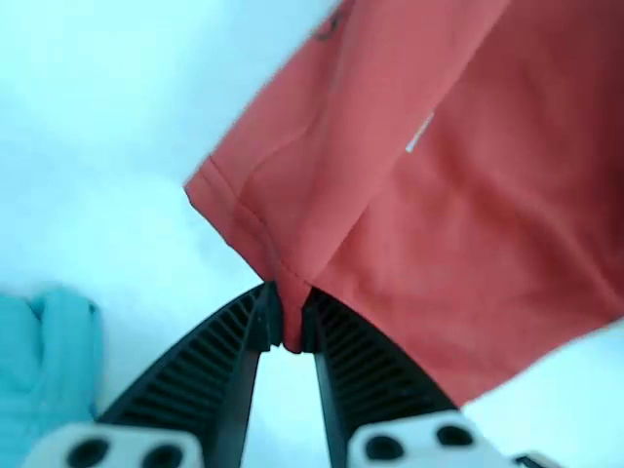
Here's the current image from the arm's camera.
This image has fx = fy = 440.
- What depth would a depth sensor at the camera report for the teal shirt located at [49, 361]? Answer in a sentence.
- That's 20.1 cm.
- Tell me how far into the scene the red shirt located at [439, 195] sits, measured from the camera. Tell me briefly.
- Maybe 20.2 cm.
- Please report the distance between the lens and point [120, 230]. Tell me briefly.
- Roughly 21.2 cm.
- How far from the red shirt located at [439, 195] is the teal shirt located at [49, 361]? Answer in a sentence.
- It comes to 19.3 cm.
